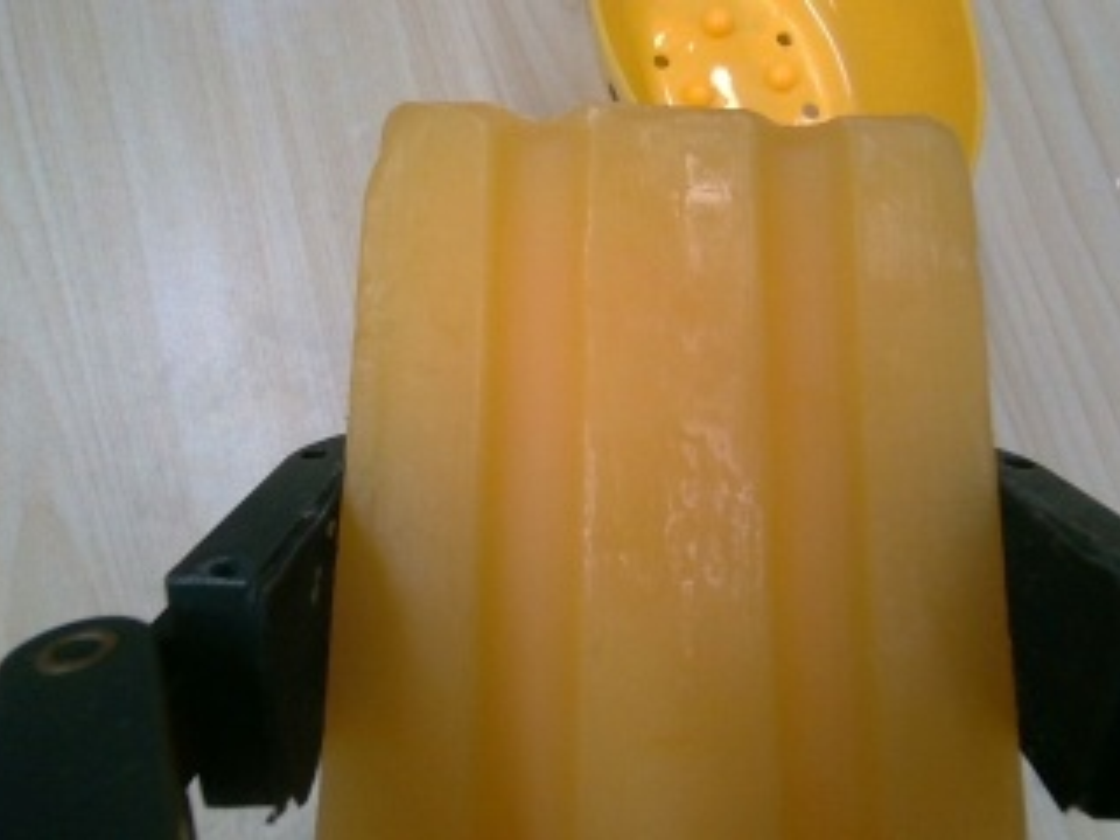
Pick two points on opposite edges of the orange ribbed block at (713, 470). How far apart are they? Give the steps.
Physical size ≈ 6.6 cm
Edges: (348, 470), (995, 470)
Size in pixels = 995 - 348 = 647 px
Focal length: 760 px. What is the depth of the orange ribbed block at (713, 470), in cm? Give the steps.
Depth = focal length * physical size / size in pixels = 760 * 6.6 / 647 = 7.8 cm
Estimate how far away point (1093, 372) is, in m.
0.204
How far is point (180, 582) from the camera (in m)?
0.062
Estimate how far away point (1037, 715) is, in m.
0.074
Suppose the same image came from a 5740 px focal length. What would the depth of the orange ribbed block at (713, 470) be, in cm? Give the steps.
Depth = focal length * physical size / size in pixels = 5740 * 6.6 / 647 = 58.6 cm
